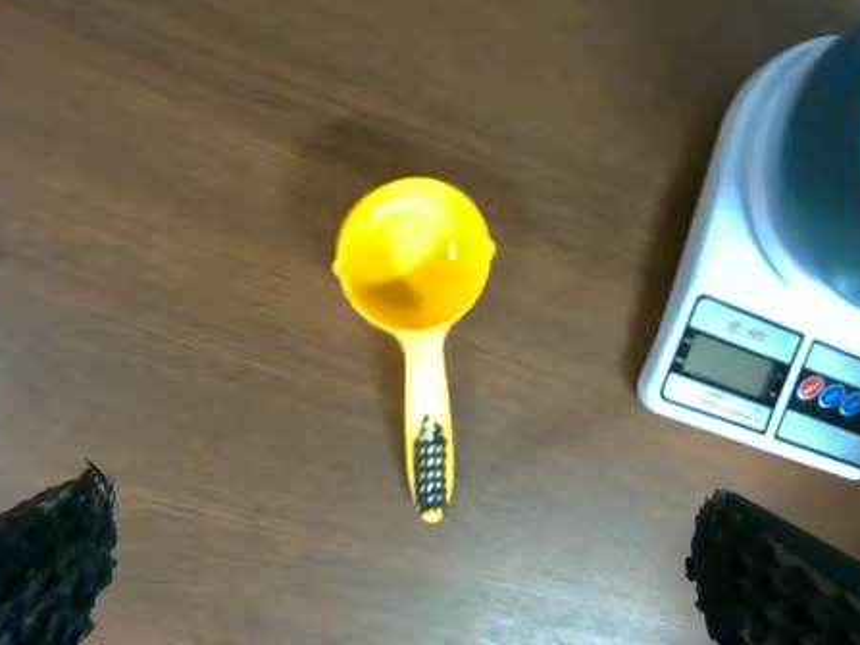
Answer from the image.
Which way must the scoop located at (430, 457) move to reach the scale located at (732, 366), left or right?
Right.

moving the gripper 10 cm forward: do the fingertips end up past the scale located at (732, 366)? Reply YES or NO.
NO.

